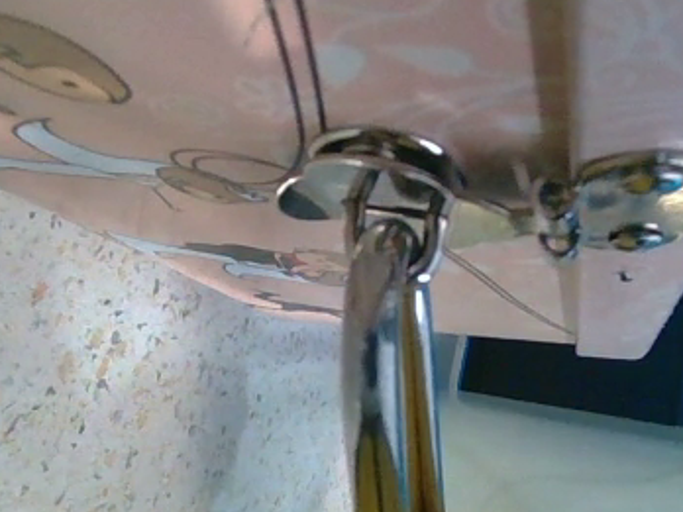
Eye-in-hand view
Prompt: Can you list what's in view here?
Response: I can see a pink illustrated surface, shiny metal fittings with a long metal loop, a speckled pale surface and a dark rectangular area.

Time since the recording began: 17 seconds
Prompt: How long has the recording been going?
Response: The recording has been going for 17 seconds.

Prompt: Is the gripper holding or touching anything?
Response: Can't tell; no gripper fingers are clearly visible

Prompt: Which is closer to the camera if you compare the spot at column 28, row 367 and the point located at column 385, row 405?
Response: point located at column 385, row 405

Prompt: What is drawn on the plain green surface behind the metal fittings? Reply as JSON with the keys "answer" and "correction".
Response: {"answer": "cartoon-style figures and pale patterns", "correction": "the surface is pink and illustrated, not plain green"}

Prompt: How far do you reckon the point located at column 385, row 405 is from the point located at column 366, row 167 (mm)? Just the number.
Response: 20

